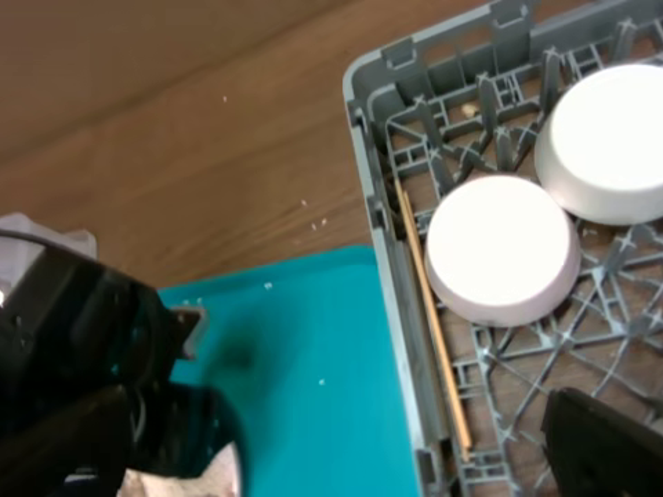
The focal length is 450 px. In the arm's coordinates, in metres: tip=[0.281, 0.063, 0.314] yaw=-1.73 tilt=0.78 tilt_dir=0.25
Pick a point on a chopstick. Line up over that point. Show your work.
Chopstick: at (455, 402)
Where the gripper would land: (475, 384)
Gap right in the image ≈ -0.017 m
Gap up in the image ≈ -0.014 m
Image right, in the arm's axes = (cos(yaw), sin(yaw)) = (cos(-1.73), sin(-1.73)) = (-0.159, -0.987)
Image up, in the arm's axes = (-sin(yaw), cos(yaw)) = (0.987, -0.159)
Move = gap right × image right + gap up × image up = -0.017 × (-0.159, -0.987) + (-0.014) × (0.987, -0.159) = (-0.011, 0.019) m
Goal = tip + move = (0.281, 0.063) + (-0.011, 0.019) = (0.270, 0.082) m
Distance to move = √((-0.011)² + 0.019²) = 0.022 m
Lined up before the move (within 0.02 m)? 0.022 ≥ 0.02, so no
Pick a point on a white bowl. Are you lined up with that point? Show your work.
White bowl: at (626, 137)
Where the gripper would land: (475, 384)
Gap right in the image ≈ 0.119 m
Gap up in the image ≈ 0.164 m
Image right, in the arm's axes = (cos(yaw), sin(yaw)) = (cos(-1.73), sin(-1.73)) = (-0.159, -0.987)
Image up, in the arm's axes = (-sin(yaw), cos(yaw)) = (0.987, -0.159)
Move = gap right × image right + gap up × image up = 0.119 × (-0.159, -0.987) + 0.164 × (0.987, -0.159) = (0.143, -0.144) m
Goal = tip + move = (0.281, 0.063) + (0.143, -0.144) = (0.424, -0.081) m
Distance to move = √(0.143² + (-0.144)²) = 0.203 m
Lined up (within 0.02 m)? 0.203 ≥ 0.02, so no
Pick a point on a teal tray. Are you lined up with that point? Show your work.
Teal tray: at (294, 359)
Where the gripper would land: (475, 384)
Gap right in the image ≈ -0.177 m
Gap up in the image ≈ 0.022 m
Image right, in the arm's axes = (cos(yaw), sin(yaw)) = (cos(-1.73), sin(-1.73)) = (-0.159, -0.987)
Image up, in the arm's axes = (-sin(yaw), cos(yaw)) = (0.987, -0.159)
Move = gap right × image right + gap up × image up = -0.177 × (-0.159, -0.987) + 0.022 × (0.987, -0.159) = (0.050, 0.171) m
Goal = tip + move = (0.281, 0.063) + (0.050, 0.171) = (0.331, 0.234) m
Distance to move = √(0.050² + 0.171²) = 0.178 m
Lined up (within 0.02 m)? 0.178 ≥ 0.02, so no
